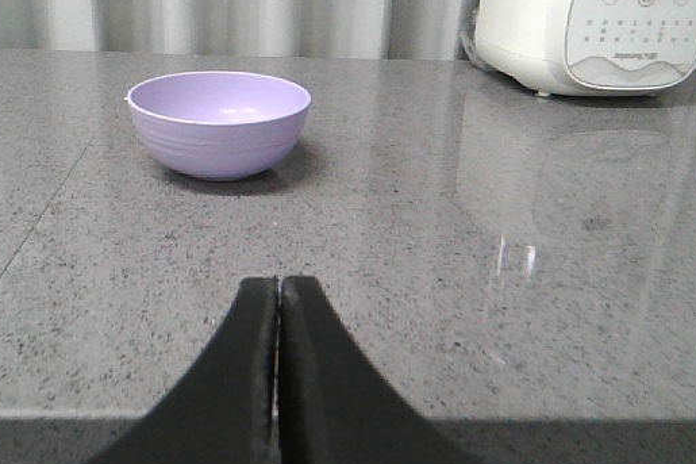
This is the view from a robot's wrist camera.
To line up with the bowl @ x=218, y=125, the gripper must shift left.
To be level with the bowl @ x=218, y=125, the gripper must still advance 308mm.
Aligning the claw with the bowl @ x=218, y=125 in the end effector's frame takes 38mm to the left and 64mm down.
